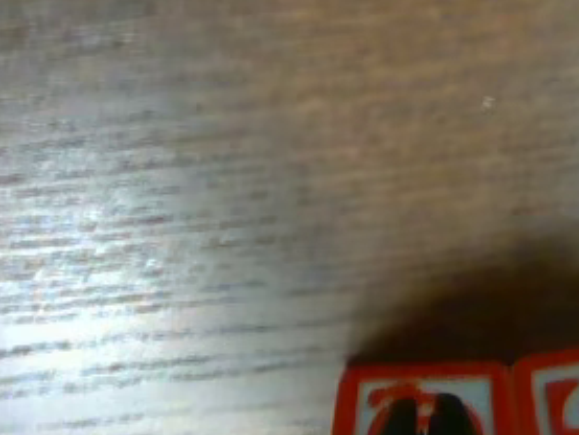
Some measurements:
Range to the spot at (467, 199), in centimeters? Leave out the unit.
9.6

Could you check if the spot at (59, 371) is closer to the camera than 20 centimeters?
yep

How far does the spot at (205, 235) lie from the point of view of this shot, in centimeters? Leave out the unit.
10.8

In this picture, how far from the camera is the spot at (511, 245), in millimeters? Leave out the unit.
99

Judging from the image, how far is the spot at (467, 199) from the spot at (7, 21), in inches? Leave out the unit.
2.5

